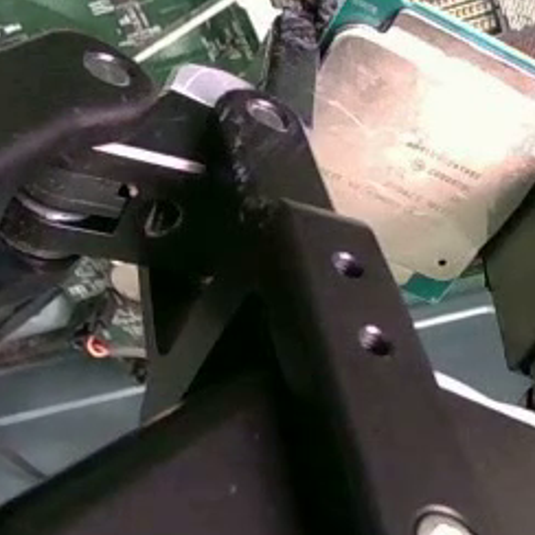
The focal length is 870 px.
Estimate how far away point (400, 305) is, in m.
0.088
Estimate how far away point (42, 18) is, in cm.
22.3
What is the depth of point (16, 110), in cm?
9.0
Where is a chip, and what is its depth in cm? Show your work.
Position in the image: (441, 150)
Endpoints: (316, 87), (520, 200)
Span in pixels = √((520 - 316)² + (200 - 87)²) = 233 px
Physical span ≈ 3.9 cm
Depth = focal length · physical span / span in pixels = 870 · 3.9 / 233 = 14.6 cm
